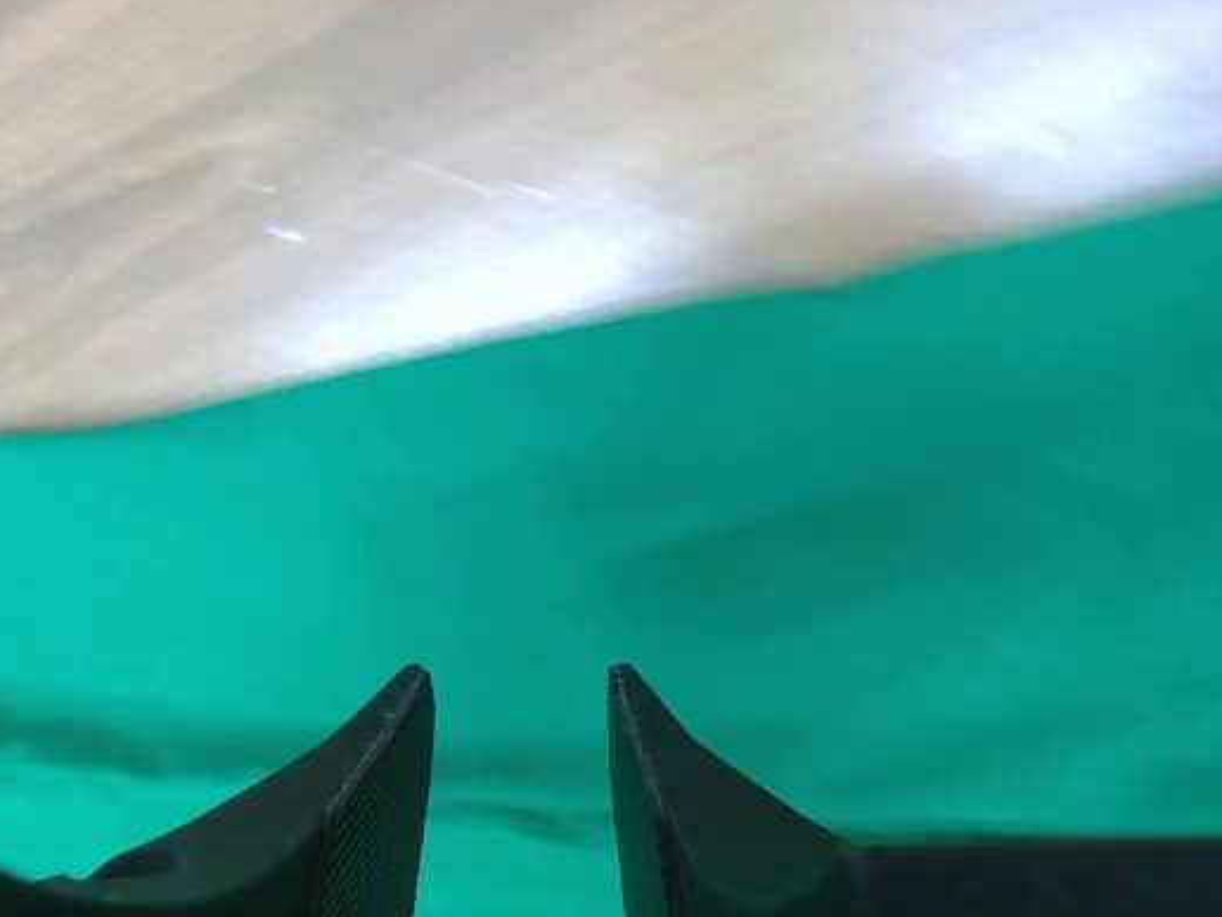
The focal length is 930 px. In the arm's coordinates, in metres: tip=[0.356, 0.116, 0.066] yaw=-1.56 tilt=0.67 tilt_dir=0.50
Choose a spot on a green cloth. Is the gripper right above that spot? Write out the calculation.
Green cloth: at (943, 534)
Spot straight below the gripper: (610, 590)
Gap right in the image ~ 0.063 m
Gap up in the image ~ 0.017 m
Image right, in the arm's axes = (cos(yaw), sin(yaw)) = (cos(-1.56), sin(-1.56)) = (0.011, -1.000)
Image up, in the arm's axes = (-sin(yaw), cos(yaw)) = (1.000, 0.011)
Move = gap right * image right + gap up * image up = 0.063 * (0.011, -1.000) + 0.017 * (1.000, 0.011) = (0.018, -0.063) m
Target = tip + move = (0.356, 0.116) + (0.018, -0.063) = (0.374, 0.053) m
Distance to move = sqrt(0.018**2 + (-0.063)**2) = 0.066 m
Lined up (within 0.02 m)? 0.066 >= 0.02, so no
